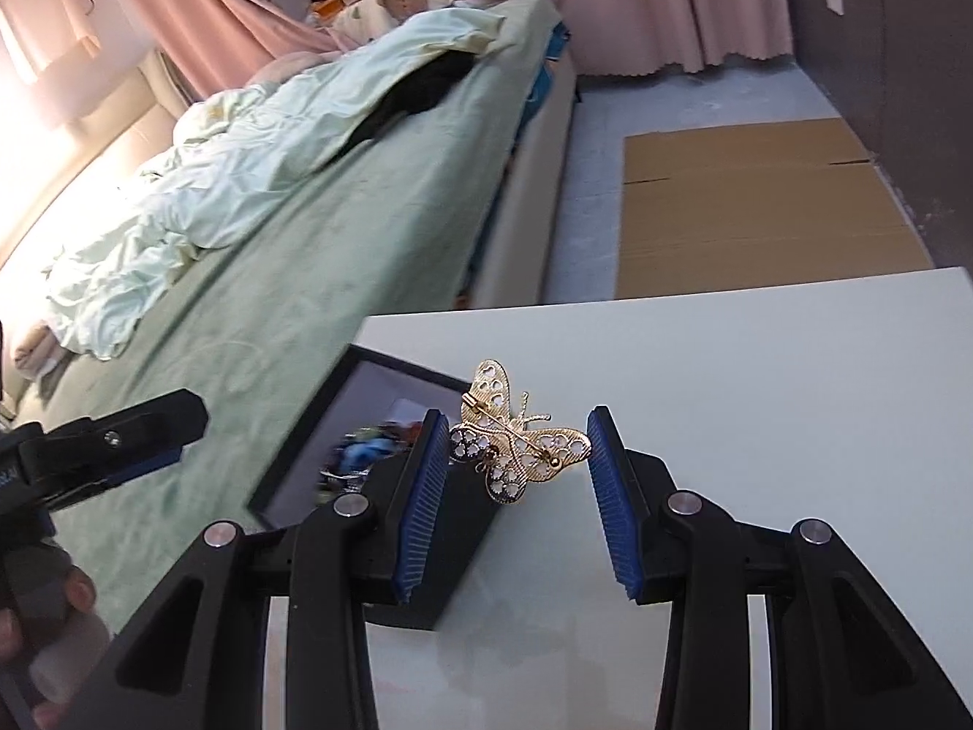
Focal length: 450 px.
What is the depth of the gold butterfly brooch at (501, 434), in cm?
12.9
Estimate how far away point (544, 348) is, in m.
0.272
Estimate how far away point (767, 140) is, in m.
1.011
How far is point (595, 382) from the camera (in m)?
0.244
